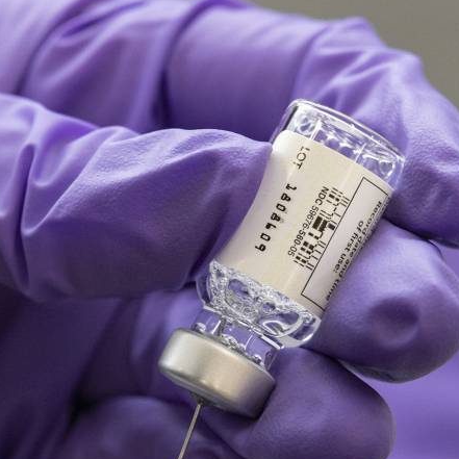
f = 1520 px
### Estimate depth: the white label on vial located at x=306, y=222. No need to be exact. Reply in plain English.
Around 17 cm.

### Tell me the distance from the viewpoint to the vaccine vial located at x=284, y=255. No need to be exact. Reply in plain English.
It's about 17 cm away.

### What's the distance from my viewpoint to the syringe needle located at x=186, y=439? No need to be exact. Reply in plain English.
That's 18 cm.

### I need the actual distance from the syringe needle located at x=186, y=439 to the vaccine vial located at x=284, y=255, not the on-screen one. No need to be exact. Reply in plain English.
It comes to 3 cm.

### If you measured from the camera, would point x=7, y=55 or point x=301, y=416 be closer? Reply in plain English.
Point x=301, y=416, it seems.

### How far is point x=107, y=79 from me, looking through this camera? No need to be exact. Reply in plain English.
22 cm.

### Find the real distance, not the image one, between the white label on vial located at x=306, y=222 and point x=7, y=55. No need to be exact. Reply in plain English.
I get 7 cm.

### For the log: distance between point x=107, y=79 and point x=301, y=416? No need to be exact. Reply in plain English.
I get 7 cm.

